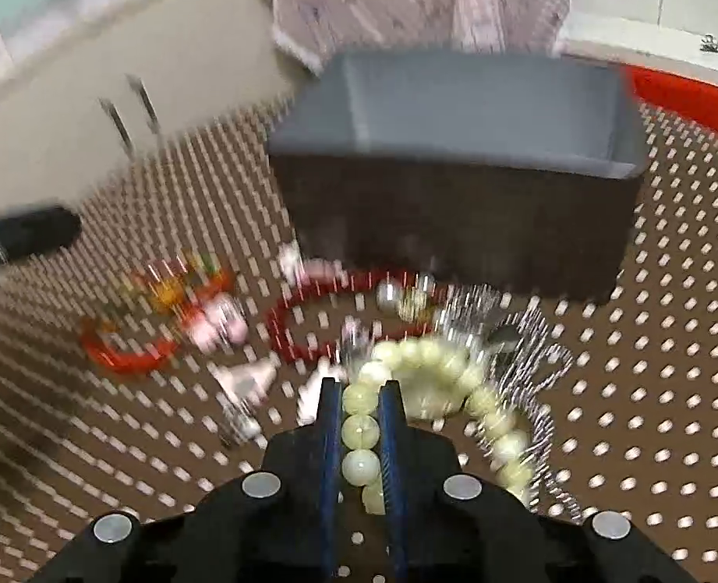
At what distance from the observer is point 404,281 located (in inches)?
8.11

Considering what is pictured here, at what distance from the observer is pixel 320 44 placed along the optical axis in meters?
0.986

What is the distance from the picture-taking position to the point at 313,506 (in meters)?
0.072

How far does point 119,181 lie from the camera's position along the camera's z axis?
0.316 meters

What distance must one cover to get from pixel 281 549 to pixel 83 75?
2.648ft

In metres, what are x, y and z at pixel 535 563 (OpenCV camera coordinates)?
(0.024, 0.037, 0.055)

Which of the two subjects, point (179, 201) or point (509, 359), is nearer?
point (509, 359)

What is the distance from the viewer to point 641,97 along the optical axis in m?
1.042

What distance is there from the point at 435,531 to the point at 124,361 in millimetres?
181

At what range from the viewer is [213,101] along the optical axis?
89.5cm

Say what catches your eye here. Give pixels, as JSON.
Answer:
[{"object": "silvery chain", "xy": [538, 368]}, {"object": "pale green bead bracelet", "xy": [436, 383]}, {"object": "red-orange cord bracelet", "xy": [125, 359]}]

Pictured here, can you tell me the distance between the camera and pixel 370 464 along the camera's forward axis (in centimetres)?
11.9

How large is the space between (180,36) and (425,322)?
32.76 inches

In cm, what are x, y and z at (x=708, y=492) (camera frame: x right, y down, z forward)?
(12.1, 7.1, 12.4)

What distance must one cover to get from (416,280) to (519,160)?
75 millimetres

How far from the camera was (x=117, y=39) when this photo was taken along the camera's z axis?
2.152 ft

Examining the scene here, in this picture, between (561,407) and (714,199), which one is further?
(714,199)

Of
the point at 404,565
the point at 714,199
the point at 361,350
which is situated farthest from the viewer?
the point at 714,199
